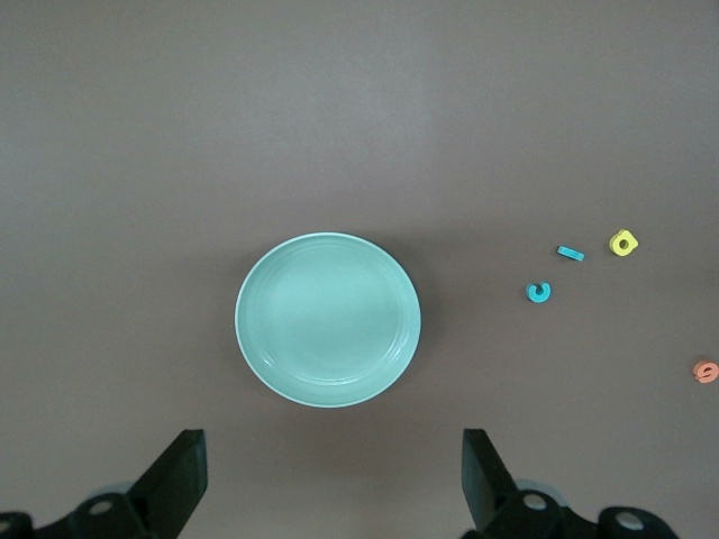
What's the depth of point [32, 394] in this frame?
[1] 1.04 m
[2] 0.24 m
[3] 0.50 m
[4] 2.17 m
3
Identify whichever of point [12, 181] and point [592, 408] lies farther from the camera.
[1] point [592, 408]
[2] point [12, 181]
1
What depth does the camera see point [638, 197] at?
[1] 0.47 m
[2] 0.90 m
1
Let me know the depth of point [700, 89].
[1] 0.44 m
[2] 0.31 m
1
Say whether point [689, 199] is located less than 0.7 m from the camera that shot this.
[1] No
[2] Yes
2
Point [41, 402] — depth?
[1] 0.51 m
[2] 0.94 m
1
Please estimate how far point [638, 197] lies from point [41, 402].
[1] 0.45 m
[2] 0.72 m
2
